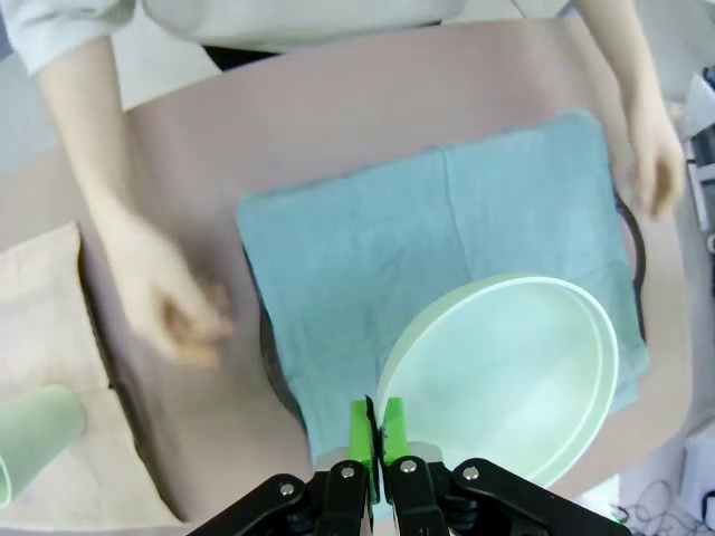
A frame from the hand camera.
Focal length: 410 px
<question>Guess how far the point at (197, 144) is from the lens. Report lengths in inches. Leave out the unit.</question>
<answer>14.2</answer>
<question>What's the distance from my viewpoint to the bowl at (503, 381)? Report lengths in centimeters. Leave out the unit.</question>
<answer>17.2</answer>
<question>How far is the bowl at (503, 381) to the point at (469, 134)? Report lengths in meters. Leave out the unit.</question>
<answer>0.322</answer>
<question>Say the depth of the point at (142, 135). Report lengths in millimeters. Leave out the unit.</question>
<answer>349</answer>
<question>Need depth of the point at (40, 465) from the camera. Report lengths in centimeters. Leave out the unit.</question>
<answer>25.2</answer>
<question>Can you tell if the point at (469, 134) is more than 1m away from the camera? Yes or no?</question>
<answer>No</answer>
